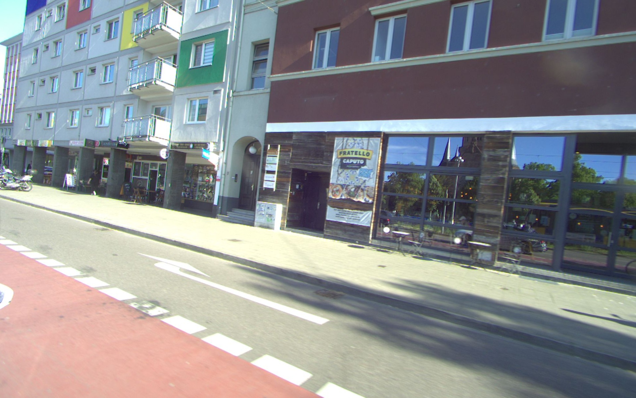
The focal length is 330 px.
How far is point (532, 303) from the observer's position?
6411mm

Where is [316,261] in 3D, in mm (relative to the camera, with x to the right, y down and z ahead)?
(-71, 1284, 8099)

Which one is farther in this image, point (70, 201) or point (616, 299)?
point (70, 201)

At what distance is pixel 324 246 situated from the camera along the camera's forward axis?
10.7 metres

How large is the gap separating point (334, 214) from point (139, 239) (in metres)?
6.41

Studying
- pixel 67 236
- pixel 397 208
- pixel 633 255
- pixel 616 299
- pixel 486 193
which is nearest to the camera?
pixel 616 299

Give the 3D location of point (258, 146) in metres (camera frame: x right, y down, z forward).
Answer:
(-3.10, -2.99, 16.65)

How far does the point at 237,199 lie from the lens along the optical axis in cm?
1594

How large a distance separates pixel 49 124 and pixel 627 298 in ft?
117

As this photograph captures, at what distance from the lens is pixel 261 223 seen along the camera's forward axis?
1366 cm

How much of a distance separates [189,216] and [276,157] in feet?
17.6

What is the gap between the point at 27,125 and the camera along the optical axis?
2916 cm

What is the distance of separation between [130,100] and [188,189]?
6.18 metres

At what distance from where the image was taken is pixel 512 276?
8.83 meters

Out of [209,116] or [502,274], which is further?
[209,116]

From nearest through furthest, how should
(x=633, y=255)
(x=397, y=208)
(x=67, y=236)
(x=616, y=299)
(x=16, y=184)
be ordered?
(x=616, y=299)
(x=67, y=236)
(x=633, y=255)
(x=397, y=208)
(x=16, y=184)

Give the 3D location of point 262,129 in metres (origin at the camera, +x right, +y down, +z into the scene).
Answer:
(-2.50, -3.34, 14.44)

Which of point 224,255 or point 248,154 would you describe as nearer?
point 224,255

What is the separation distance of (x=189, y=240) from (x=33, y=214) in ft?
22.8

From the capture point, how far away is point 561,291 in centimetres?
767

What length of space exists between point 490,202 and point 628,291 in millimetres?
3637

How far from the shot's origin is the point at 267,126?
14.1 metres

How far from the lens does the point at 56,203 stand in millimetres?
15102
